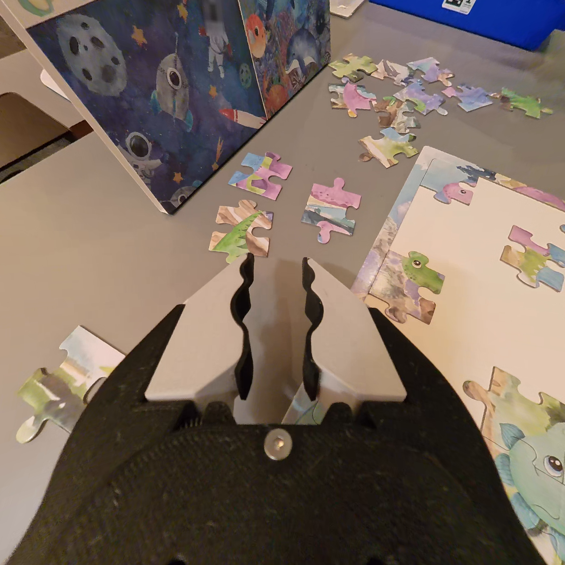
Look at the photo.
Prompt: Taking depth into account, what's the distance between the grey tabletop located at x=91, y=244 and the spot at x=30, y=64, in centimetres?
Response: 28.0

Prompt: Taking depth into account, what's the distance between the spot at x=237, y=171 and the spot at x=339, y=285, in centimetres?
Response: 17.1

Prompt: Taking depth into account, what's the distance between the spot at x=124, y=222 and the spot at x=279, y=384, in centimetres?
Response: 17.7

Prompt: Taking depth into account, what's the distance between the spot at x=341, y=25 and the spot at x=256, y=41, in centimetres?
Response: 24.9

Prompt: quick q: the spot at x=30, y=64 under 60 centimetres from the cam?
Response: yep

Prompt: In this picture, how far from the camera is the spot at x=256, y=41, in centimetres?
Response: 20.7

